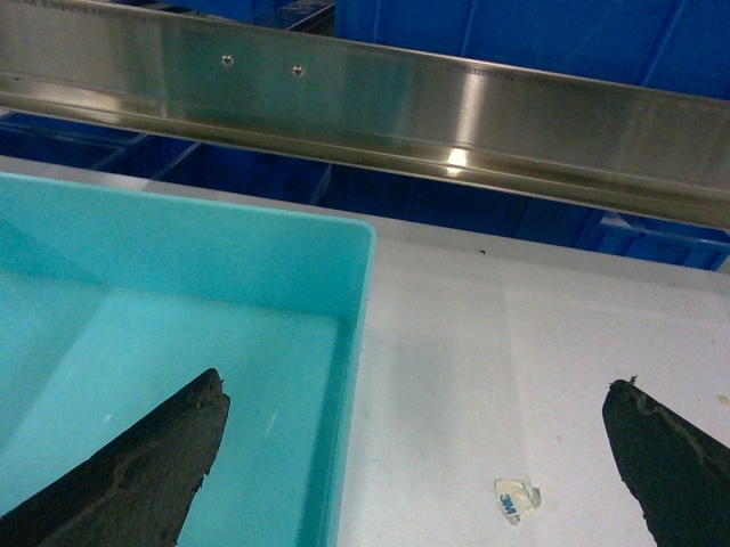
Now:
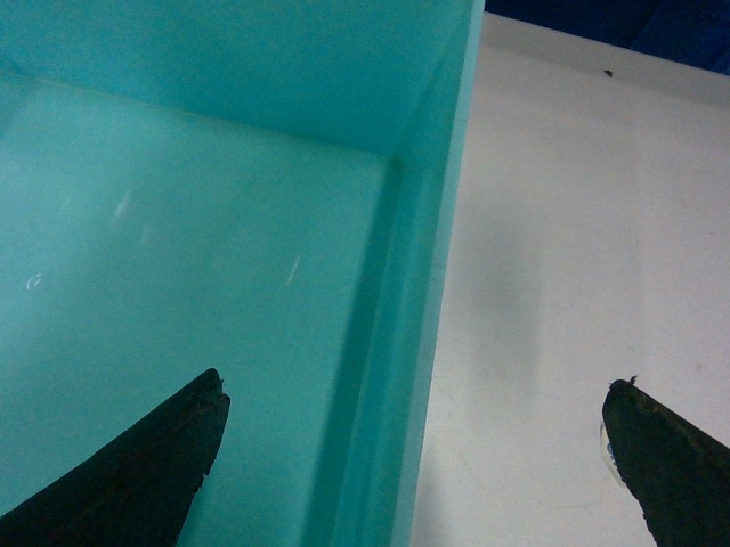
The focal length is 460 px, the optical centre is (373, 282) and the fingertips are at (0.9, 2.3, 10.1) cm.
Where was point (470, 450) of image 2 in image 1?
[405, 508]
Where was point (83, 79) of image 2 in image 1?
[141, 285]
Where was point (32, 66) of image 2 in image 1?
[109, 280]
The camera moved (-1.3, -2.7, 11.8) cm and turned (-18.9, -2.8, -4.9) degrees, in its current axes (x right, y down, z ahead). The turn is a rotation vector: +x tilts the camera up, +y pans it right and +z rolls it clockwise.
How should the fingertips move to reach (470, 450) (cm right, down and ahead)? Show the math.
Same point in image 1: (405, 508)
Lens distortion: small
Corrected for the turn = (405, 508) rotated by (18.9, 2.8, 4.9) degrees = (412, 344)
Disparity in y = 344 - 450 = -106 px
Pixels from centre = 344 - 282 = 62 px
Depth = (focal length · move down - pixels from centre · move ahead) / disparity = (460 · (-2.7) - 62 · 11.8) / (-106) = (-1242 - 731.6) / (-106) = -1973.6 / (-106) = 18.6 cm
Right of the camera = (x - centre x) · depth / focal length = (470 - 373) · 18.6 / 460 = 3.9 cm
Down from the camera = (y - centre y) · depth / focal length = (450 - 282) · 18.6 / 460 = 6.8 cm
Offset = (right, down, depth) - fingertips = (3.9, 6.8, 18.6) - (0.9, 2.3, 10.1) = (3.0, 4.5, 8.5) cm
If I closed now, would that point be between the fingertips? no
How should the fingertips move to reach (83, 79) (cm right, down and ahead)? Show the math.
Same point in image 1: (141, 285)
Lens distortion: small
Corrected for the turn = (141, 285) rotated by (18.9, 2.8, 4.9) degrees = (163, 110)
Disparity in x = 163 - 83 = 80 px
Pixels from centre = 163 - 373 = -210 px
Depth = (focal length · move right - pixels from centre · move ahead) / disparity = (460 · (-1.3) - (-210) · 11.8) / 80 = (-598 - (-2478)) / 80 = 1880 / 80 = 23.5 cm
Right of the camera ≈ -14.9 cm
Down from the camera ≈ -10.5 cm
Offset = (right, down, depth) - fingertips = (-14.9, -10.5, 23.5) - (0.9, 2.3, 10.1) = (-15.8, -12.8, 13.4) cm
If I closed now, would that point be between the fingertips? no
